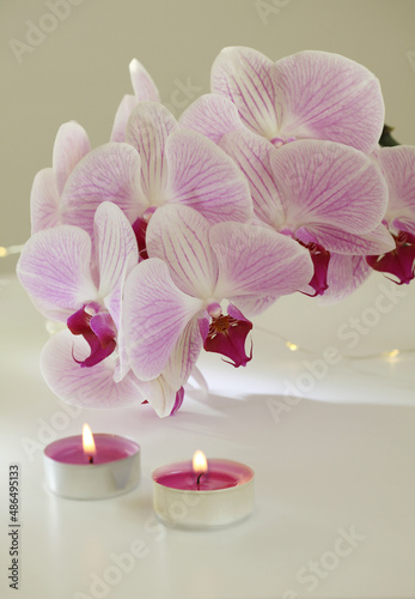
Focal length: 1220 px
I need the width of the orchid flower center seen at 93,332. Report lengths in cm. Answer in a sentence. I'd estimate 2 cm.
Is the tealight candle seen at 203,492 more than 5.7 cm in width? Write 1 for yes and 0 for no. 0
From end to end, how long is the pink striped petal seen at 114,254? Report lengths in cm. Answer in a sentence. It's 5 cm long.
